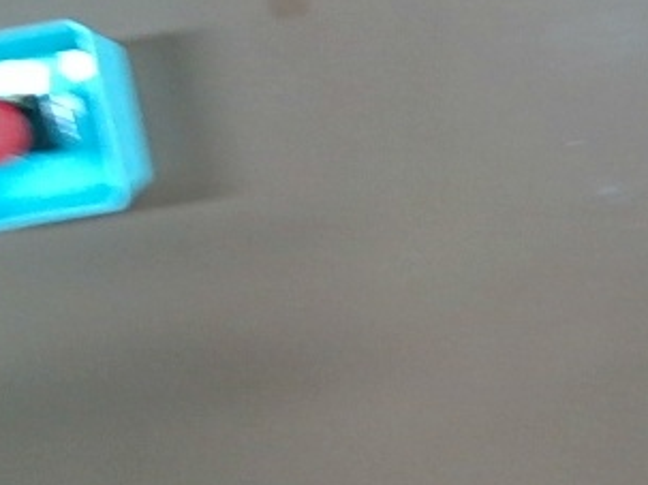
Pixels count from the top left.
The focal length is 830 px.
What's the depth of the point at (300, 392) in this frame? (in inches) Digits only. 23.3
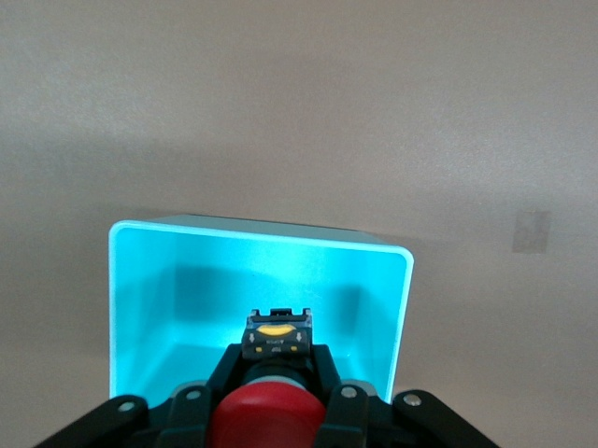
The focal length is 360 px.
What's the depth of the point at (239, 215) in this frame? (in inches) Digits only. 9.7
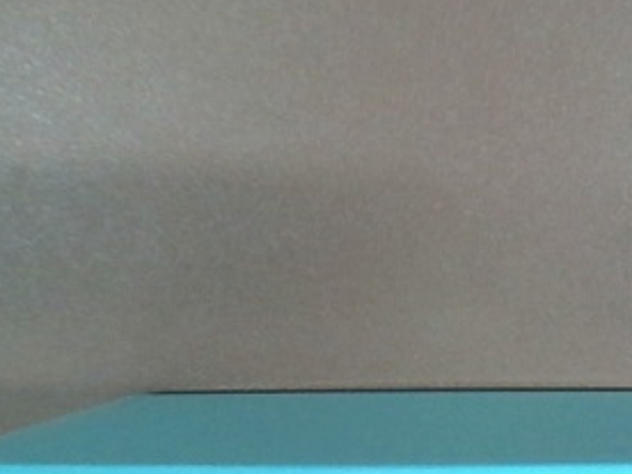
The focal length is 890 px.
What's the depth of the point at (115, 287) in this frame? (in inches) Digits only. 7.8
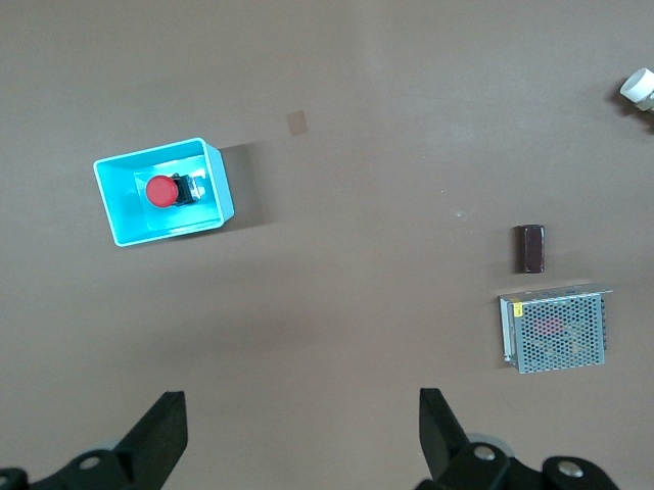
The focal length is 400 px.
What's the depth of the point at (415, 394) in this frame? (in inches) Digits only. 22.9
